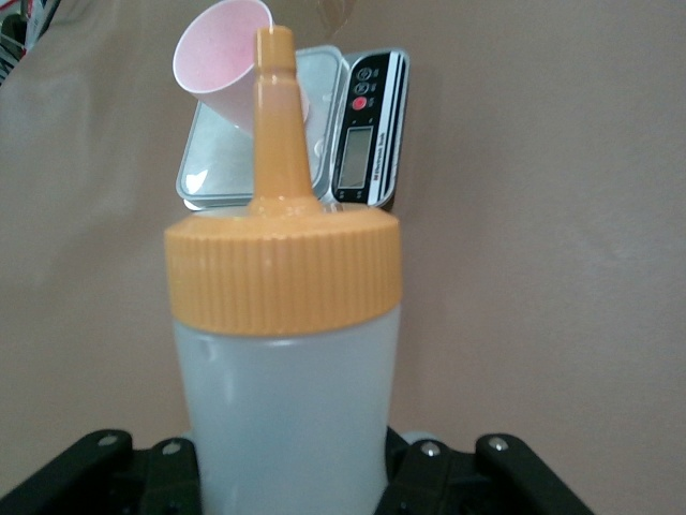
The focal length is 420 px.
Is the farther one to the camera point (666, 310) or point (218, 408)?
point (666, 310)

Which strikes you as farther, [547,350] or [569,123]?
[569,123]

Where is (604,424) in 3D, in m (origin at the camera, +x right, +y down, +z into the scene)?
(0.151, 0.096, 0.240)

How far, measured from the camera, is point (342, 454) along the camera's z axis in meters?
0.09

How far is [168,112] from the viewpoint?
46.2cm

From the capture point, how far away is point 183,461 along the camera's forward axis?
0.10m

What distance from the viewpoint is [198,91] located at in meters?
0.27

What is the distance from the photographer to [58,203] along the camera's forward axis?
0.49 metres

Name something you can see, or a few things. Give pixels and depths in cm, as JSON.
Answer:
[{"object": "bottle", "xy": [285, 376], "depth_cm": 7.6}]

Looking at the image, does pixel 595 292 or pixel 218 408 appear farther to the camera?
pixel 595 292

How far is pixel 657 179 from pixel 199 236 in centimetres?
30.3

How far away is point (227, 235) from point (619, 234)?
0.907 ft

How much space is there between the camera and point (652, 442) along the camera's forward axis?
230 mm

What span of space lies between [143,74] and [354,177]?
0.35 meters

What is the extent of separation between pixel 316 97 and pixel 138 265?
24.0 centimetres

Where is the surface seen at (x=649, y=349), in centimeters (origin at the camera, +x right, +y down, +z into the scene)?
(17.9, 5.3, 24.3)

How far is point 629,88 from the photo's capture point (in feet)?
0.95

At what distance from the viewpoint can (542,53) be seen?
1.052 ft
